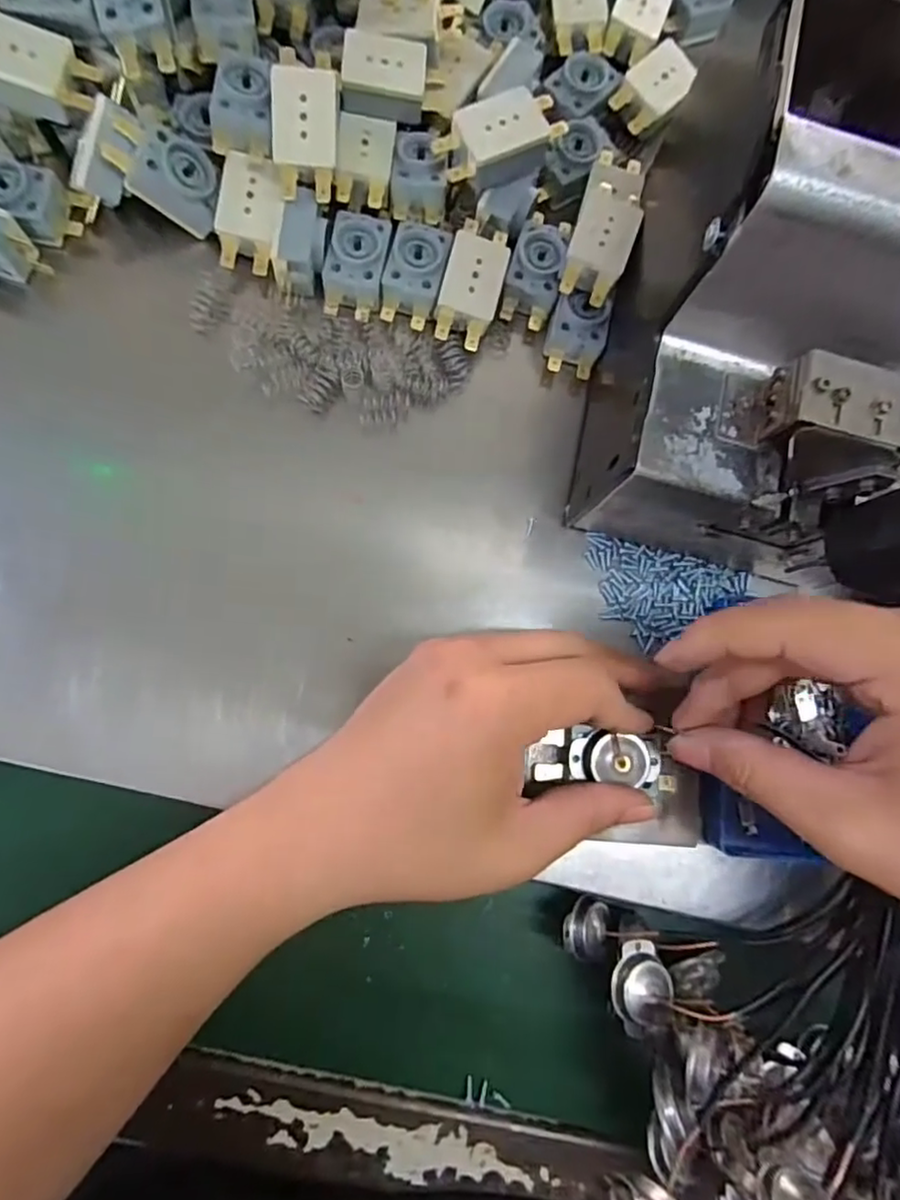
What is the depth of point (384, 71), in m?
0.277
